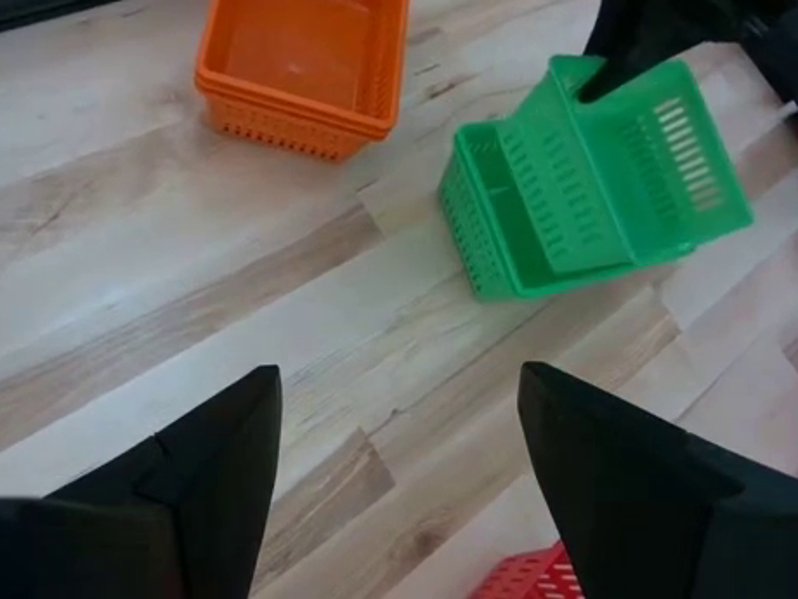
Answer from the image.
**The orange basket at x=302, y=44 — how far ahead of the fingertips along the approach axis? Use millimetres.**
329mm

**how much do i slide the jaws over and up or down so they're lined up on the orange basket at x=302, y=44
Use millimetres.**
Left 44mm, up 85mm

